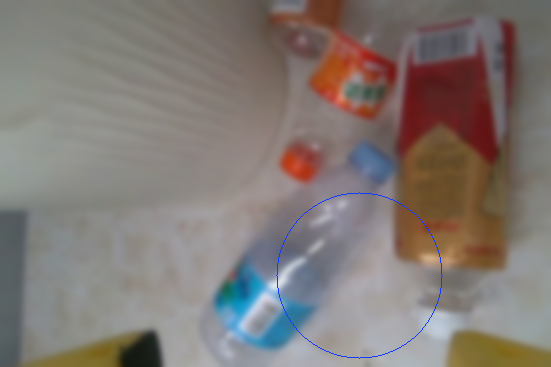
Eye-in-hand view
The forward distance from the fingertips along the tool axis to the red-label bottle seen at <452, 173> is 0.129 metres.
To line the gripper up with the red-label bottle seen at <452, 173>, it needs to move 0.081 metres to the right.
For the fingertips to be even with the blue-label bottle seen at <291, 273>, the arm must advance 0.157 metres.
